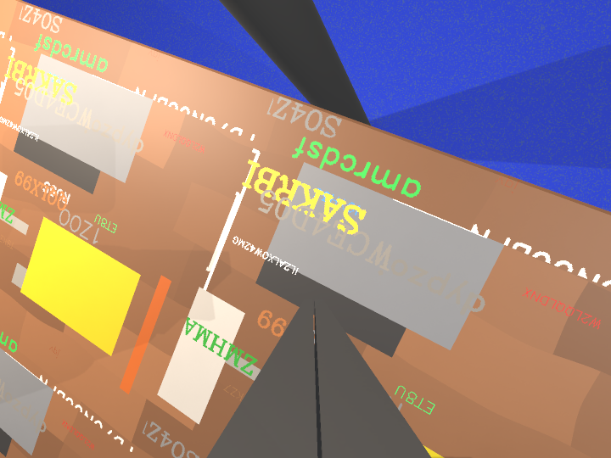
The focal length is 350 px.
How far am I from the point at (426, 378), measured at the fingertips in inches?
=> 4.6
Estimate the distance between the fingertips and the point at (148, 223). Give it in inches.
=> 7.3
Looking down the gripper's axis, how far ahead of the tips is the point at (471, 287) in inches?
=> 2.7
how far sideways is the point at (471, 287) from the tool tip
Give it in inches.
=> right by 3.5
